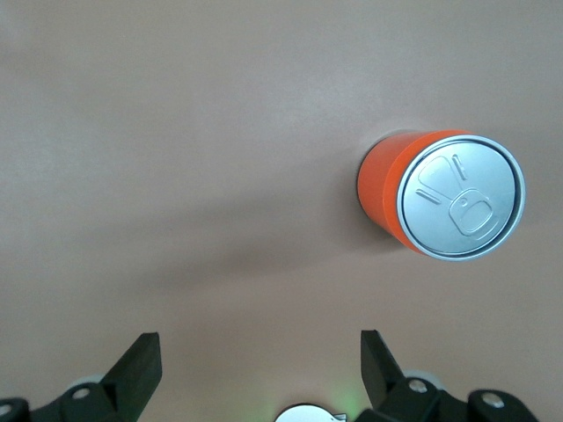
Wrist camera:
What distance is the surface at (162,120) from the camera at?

About 61.1 centimetres.

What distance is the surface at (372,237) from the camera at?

About 65.2 centimetres.

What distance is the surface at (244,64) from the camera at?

About 59.1 centimetres.

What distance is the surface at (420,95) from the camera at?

About 59.9 centimetres.

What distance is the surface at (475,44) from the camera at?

About 58.1 centimetres.

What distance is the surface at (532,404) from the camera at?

About 72.0 centimetres.

